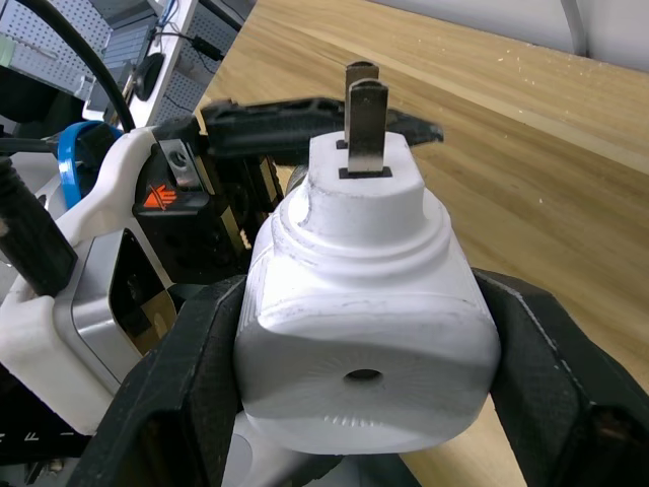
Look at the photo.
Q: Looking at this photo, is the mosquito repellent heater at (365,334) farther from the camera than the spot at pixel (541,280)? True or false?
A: False
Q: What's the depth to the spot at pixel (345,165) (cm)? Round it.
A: 8 centimetres
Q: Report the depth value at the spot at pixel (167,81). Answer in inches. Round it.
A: 33 inches
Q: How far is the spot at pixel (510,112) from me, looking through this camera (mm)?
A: 290 millimetres
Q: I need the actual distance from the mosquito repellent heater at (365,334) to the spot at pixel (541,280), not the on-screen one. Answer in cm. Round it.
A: 22 centimetres
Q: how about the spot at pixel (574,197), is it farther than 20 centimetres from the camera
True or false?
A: True
